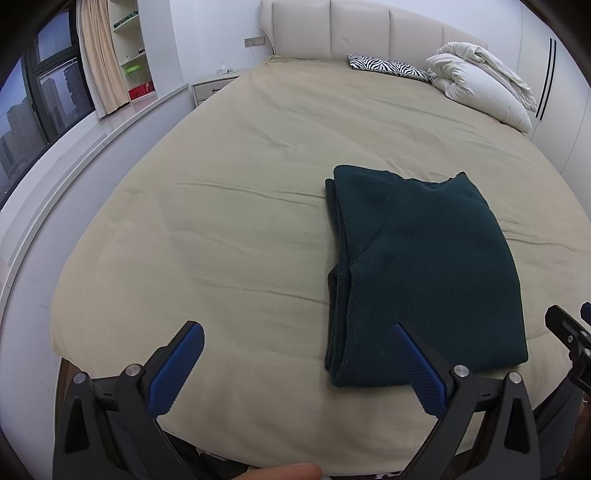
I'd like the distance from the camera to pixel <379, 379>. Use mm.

145

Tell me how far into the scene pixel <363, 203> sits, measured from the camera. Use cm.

23.9

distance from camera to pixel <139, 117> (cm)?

108.1

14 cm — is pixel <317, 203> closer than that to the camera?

no

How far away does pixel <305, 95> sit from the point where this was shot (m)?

0.559

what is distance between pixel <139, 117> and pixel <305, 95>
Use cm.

130.1

